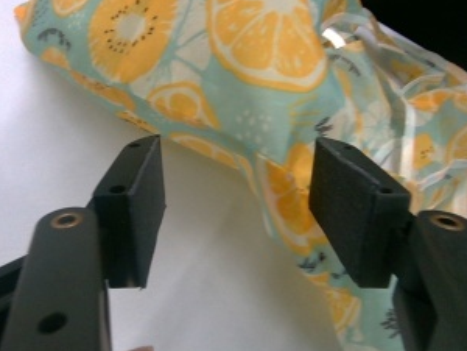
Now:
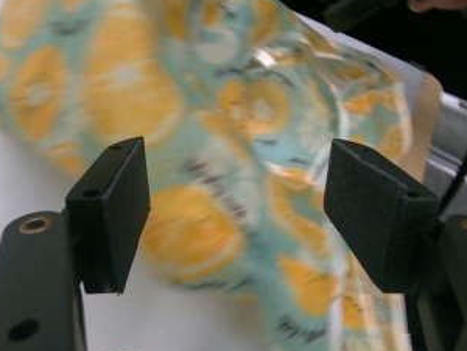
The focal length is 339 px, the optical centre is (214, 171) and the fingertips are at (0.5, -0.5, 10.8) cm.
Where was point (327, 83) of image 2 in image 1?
[387, 79]
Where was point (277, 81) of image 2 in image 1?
[343, 67]
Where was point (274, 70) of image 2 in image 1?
[342, 55]
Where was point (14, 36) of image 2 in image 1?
out of view
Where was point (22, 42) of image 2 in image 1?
out of view
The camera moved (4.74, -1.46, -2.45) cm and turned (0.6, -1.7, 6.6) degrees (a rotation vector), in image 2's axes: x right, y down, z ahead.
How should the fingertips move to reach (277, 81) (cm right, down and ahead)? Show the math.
In image 1: (343, 67)
Lens distortion: small
With the camera's turn undone = (343, 67) rotated by (-0.6, 1.7, -6.6) degrees = (341, 55)
Parallax in x = 341 − 277 = 64 px
Pixels from centre = 341 − 214 = 127 px
Depth = (focal length × move right − pixels from centre × move ahead) ÷ parallax = (339 × 4.74 − 127 × (-2.45)) ÷ 64 = (1606.86 − (-311.15)) ÷ 64 = 1918.01 ÷ 64 = 30.0 cm
Right of the camera = (x − centre x) × depth ÷ focal length = (277 − 214) × 30.0 ÷ 339 = 5.6 cm
Down from the camera = (y − centre y) × depth ÷ focal length = (81 − 171) × 30.0 ÷ 339 = -8.0 cm
Offset = (right, down, depth) − fingertips = (5.6, -8.0, 30.0) − (0.5, -0.5, 10.8) = (5.1, -7.5, 19.2) cm
If I closed now, would that point be between the fingertips? no
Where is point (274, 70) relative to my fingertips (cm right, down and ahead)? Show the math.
In image 1: (342, 55)
Lens distortion: small
With the camera's turn undone = (342, 55) rotated by (-0.6, 1.7, -6.6) degrees = (339, 43)
Parallax in x = 339 − 274 = 65 px
Pixels from centre = 339 − 214 = 125 px
Depth = (focal length × move right − pixels from centre × move ahead) ÷ parallax = (339 × 4.74 − 125 × (-2.45)) ÷ 65 = (1606.86 − (-306.25)) ÷ 65 = 1913.11 ÷ 65 = 29.4 cm
Right of the camera = (x − centre x) × depth ÷ focal length = (274 − 214) × 29.4 ÷ 339 = 5.2 cm
Down from the camera = (y − centre y) × depth ÷ focal length = (70 − 171) × 29.4 ÷ 339 = -8.8 cm
Offset = (right, down, depth) − fingertips = (5.2, -8.8, 29.4) − (0.5, -0.5, 10.8) = (4.7, -8.3, 18.6) cm
If I closed now, would that point be between the fingertips? no
